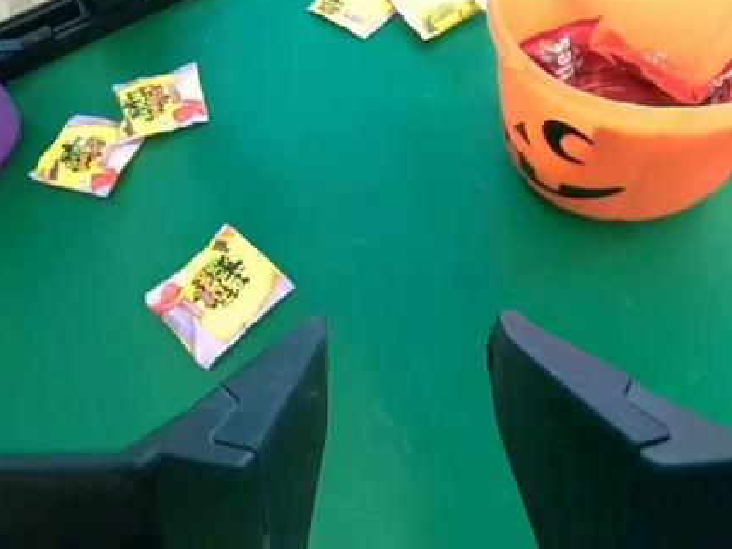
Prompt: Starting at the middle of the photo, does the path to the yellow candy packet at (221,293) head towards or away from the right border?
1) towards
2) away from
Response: 2

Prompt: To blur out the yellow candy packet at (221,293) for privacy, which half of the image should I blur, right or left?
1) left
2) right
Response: 1

